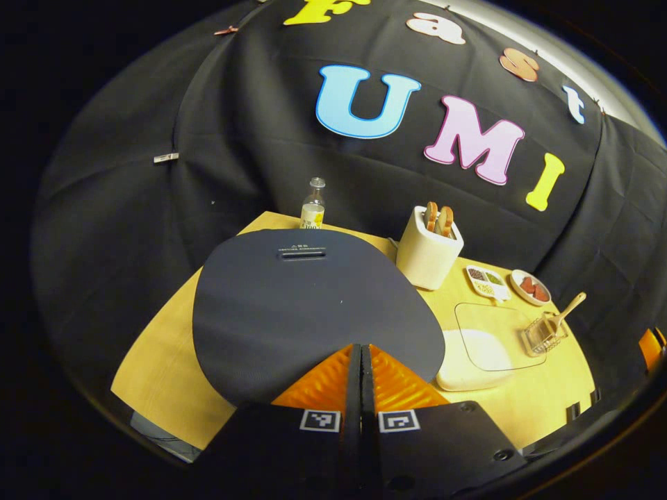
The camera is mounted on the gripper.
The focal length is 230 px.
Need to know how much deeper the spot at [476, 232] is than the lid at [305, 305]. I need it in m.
0.550
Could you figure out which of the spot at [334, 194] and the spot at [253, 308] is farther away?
spot at [334, 194]
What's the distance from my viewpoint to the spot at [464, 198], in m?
0.666
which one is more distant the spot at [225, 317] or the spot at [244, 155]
spot at [244, 155]
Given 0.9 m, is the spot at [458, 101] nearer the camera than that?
Yes.
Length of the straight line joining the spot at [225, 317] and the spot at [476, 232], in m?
0.870
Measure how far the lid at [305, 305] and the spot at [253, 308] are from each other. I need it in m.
0.044
